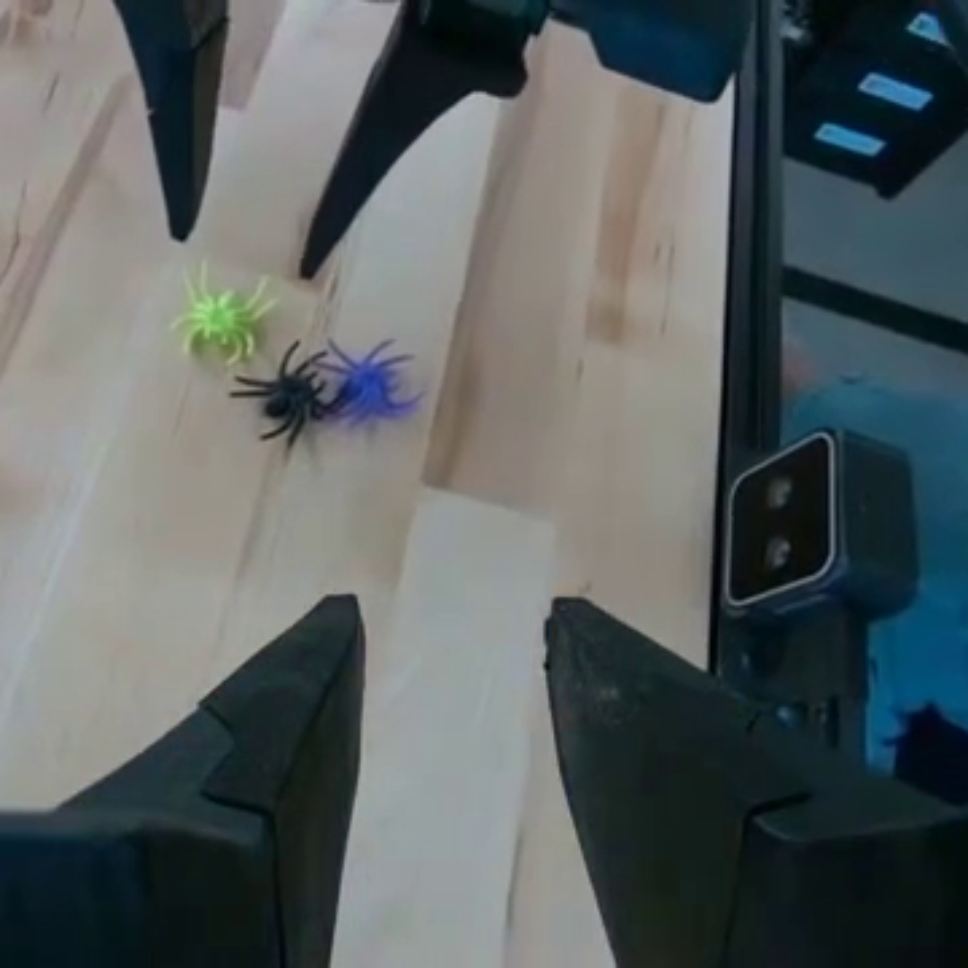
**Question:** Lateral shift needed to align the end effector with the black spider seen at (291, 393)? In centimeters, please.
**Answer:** 4 to the left

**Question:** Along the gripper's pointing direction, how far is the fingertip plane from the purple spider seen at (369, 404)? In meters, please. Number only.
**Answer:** 0.16

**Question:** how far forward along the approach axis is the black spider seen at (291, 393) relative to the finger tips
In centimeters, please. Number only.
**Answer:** 16

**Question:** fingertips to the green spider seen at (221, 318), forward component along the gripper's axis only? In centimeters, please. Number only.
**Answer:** 17

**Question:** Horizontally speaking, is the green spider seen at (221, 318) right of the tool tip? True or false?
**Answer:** false

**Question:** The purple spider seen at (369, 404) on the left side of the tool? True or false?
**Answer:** true

